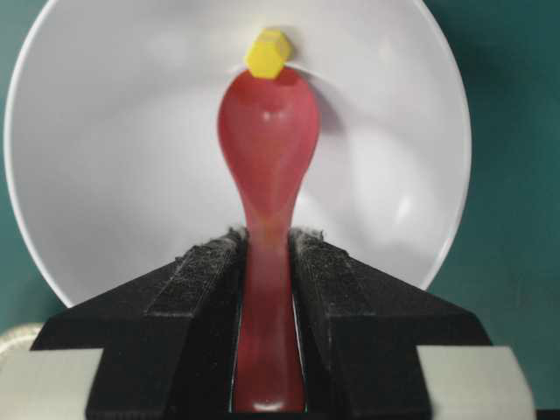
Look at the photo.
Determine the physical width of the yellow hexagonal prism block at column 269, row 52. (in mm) 14
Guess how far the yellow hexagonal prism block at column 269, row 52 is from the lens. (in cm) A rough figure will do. 21
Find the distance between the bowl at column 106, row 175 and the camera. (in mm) 227
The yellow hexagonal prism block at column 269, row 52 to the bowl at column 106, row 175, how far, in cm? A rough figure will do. 8
